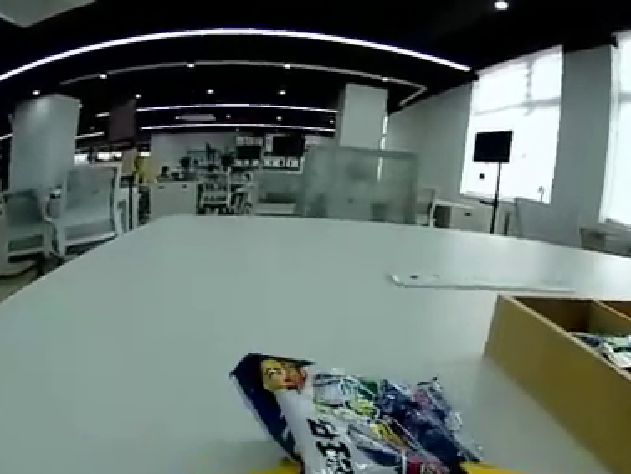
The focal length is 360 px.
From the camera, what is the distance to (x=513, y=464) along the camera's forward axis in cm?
11.2

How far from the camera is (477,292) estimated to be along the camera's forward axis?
37.9 centimetres

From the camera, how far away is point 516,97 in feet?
10.988

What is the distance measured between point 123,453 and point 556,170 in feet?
11.663

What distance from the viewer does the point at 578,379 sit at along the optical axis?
13.1 centimetres

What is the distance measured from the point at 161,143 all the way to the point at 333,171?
521.2 centimetres

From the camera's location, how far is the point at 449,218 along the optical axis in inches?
126.21

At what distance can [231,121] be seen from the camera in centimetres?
572.1

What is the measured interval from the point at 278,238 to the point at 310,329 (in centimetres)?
36.9

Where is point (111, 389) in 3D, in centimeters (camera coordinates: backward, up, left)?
(-16.0, -7.7, 12.0)

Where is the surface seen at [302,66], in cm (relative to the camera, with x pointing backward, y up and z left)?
(-477.3, 253.4, 28.8)

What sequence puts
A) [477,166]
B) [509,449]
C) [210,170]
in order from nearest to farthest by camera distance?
1. [509,449]
2. [477,166]
3. [210,170]

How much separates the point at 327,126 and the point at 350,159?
196.21 inches

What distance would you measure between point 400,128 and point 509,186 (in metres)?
3.198

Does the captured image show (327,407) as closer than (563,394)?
Yes

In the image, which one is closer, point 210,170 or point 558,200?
point 558,200

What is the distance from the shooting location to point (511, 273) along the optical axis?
1.587ft

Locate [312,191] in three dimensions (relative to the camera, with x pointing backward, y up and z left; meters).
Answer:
(-1.313, 0.170, 0.015)

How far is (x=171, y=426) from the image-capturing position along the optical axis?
13.8 centimetres

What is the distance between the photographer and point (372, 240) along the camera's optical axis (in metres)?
0.664

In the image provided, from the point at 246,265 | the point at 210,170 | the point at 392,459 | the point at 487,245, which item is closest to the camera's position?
the point at 392,459

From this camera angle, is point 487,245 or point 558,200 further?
point 558,200

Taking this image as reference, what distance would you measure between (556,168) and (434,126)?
268.3 cm
